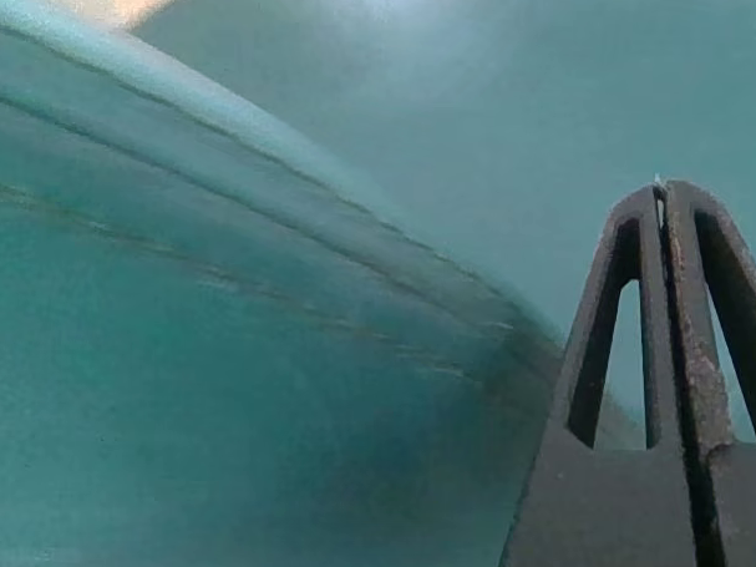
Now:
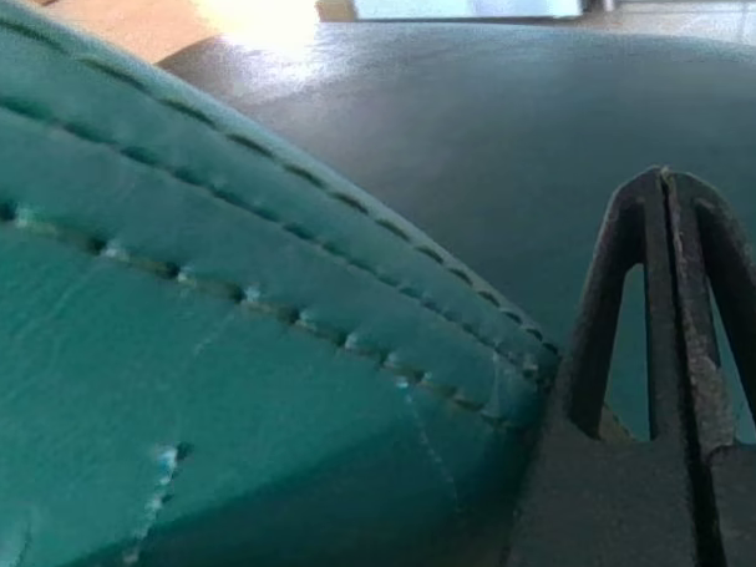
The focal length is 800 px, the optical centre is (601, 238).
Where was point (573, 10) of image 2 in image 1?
out of view
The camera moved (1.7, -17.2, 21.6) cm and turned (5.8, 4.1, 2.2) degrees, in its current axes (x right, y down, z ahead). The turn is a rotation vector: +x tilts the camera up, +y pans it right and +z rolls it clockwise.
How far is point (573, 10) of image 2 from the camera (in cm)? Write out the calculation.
Match in image 1: out of view, so can't triangulate
Depth by eye ~ 186.3 cm
